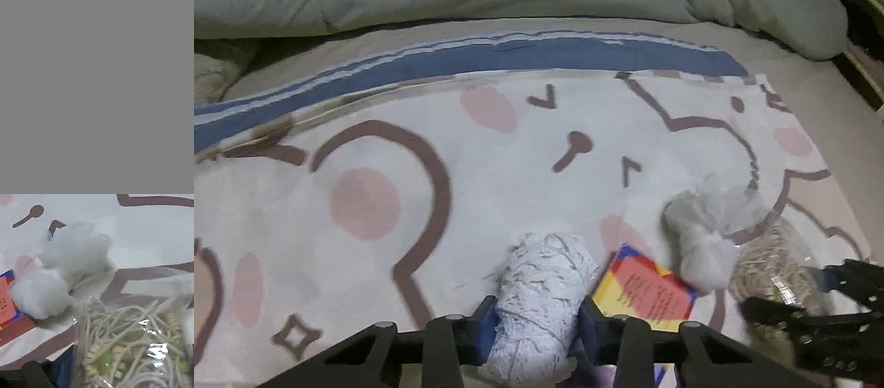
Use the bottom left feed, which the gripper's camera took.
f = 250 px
1. I'm checking: the point at [132, 260] further than 10 cm from the camera?
yes
2. How far from the camera would you say the point at [28, 269] is, in cm?
22.0
3. Tell which is farther away: the point at [138, 250] or the point at [15, 385].
point at [138, 250]
4. Any idea how far the point at [141, 244] is from the point at [148, 208], in cm?
4.6
5. Between the point at [113, 238] and the point at [138, 250], how far is it, in cm?
2.7
6. what is distance of the point at [148, 208] to the camera
Report lengths in cm.
22.8
7. Depth to the point at [113, 238], please. Report lengths in cm.
21.8
